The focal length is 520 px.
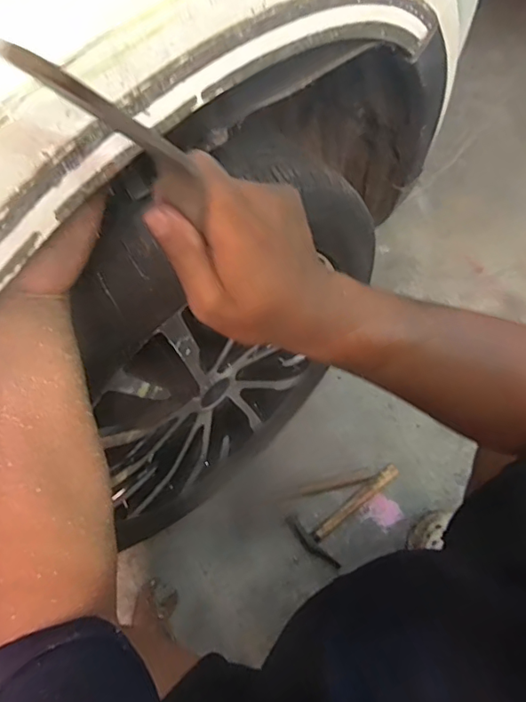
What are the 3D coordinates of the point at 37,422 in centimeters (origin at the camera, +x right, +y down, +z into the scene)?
(-14.0, 4.5, 32.4)

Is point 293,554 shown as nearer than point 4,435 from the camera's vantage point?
No

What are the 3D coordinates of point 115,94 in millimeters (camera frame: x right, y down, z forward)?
(-77, -135, 274)

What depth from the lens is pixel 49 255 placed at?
31.6 cm

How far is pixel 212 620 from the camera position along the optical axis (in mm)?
860

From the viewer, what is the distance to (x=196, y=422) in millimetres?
752

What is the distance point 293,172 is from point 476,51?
1361 millimetres

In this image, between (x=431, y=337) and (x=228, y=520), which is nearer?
(x=431, y=337)

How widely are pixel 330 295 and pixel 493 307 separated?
0.969 meters

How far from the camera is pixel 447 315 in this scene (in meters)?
0.370

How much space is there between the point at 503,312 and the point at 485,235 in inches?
9.21

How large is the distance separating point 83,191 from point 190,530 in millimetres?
754

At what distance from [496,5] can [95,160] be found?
183.3cm

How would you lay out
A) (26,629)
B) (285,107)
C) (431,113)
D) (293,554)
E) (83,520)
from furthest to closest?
(293,554), (285,107), (431,113), (83,520), (26,629)

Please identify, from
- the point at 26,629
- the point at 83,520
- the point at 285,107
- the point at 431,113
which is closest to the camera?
the point at 26,629

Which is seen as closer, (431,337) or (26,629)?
(26,629)

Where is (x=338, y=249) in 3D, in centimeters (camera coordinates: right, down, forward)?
(9.8, -13.2, 67.6)

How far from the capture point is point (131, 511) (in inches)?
29.97

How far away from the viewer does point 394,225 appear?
129.9 centimetres

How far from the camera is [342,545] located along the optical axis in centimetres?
91.6

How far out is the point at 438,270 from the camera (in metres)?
1.237

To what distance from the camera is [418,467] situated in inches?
39.05

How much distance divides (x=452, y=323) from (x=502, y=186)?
3.931ft
